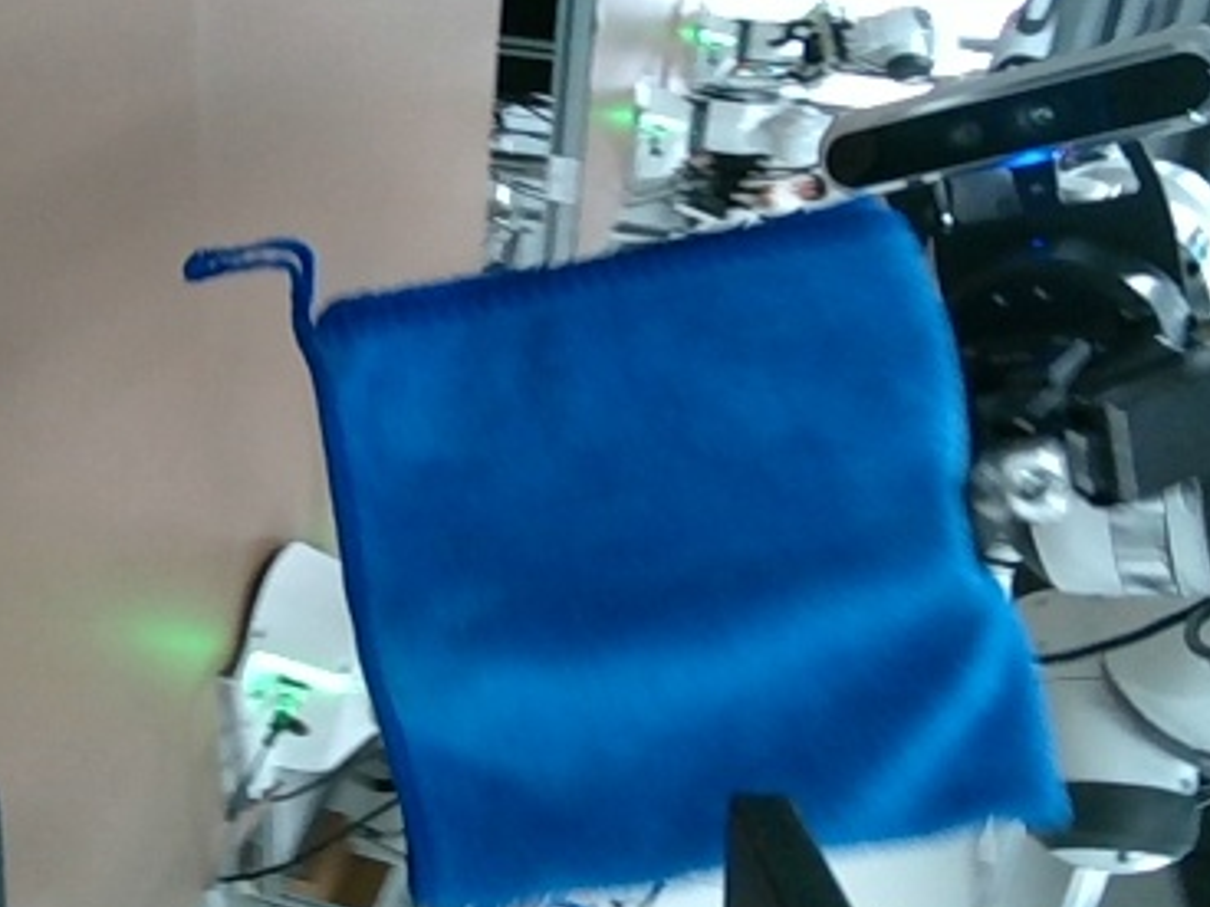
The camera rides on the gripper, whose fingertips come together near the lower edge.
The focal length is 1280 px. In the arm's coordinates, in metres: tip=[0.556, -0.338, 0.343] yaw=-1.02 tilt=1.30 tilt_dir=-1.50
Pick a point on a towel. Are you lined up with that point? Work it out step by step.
Towel: pixel (649, 491)
Spot straight below the gripper: left of the image
Gap right in the image ≈ 0.125 m
Gap up in the image ≈ -0.023 m
Image right, in the arm's axes = (cos(yaw), sin(yaw)) = (cos(-1.02), sin(-1.02)) = (0.523, -0.852)
Image up, in the arm's axes = (-sin(yaw), cos(yaw)) = (0.852, 0.523)
Move = gap right × image right + gap up × image up = 0.125 × (0.523, -0.852) + (-0.023) × (0.852, 0.523) = (0.046, -0.119) m
Target = tip + move = (0.556, -0.338) + (0.046, -0.119) = (0.602, -0.457) m
Length of the move = √(0.046² + (-0.119)²) = 0.128 m
Lined up (within 0.02 m)? 0.128 ≥ 0.02, so no
